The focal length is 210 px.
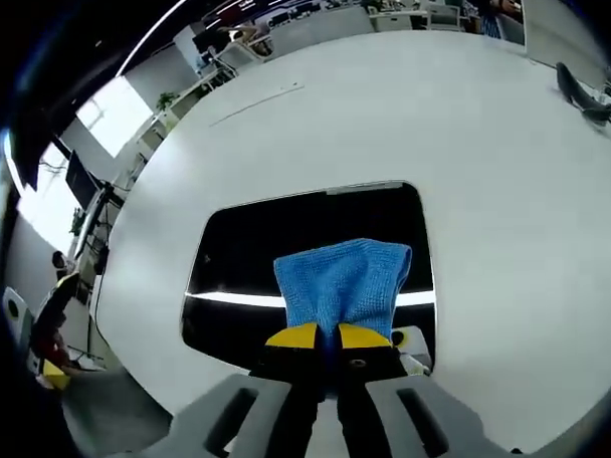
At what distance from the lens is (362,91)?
10.89 inches

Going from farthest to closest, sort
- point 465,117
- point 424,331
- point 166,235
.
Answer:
point 166,235
point 465,117
point 424,331

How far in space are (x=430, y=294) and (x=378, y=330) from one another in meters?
0.05

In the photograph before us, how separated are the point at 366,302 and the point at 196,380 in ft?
0.61

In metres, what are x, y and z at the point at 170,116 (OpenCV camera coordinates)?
(-2.711, -2.226, 3.127)

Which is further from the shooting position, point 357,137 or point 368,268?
point 357,137

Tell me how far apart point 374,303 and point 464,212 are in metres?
0.11

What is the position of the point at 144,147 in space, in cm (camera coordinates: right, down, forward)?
(-400.2, -200.4, 380.6)

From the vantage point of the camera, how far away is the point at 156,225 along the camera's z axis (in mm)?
317

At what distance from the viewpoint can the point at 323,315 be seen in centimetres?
10.4

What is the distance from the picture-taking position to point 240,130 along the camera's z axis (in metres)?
0.35

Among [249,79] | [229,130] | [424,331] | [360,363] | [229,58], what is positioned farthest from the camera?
[229,58]

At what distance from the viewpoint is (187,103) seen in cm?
326.6

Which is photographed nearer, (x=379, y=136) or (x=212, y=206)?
(x=379, y=136)

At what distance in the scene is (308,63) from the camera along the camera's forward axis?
1.538 feet

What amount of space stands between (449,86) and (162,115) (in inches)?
189.48

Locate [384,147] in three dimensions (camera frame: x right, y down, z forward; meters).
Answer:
(0.082, -0.086, 0.199)

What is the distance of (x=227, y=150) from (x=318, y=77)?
250mm

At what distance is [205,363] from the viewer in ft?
0.51

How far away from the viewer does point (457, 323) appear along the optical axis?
10.3 centimetres

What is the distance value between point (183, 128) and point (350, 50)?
63.8 cm

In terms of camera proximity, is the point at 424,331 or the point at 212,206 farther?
the point at 212,206

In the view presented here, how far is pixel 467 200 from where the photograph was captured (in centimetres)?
13.8
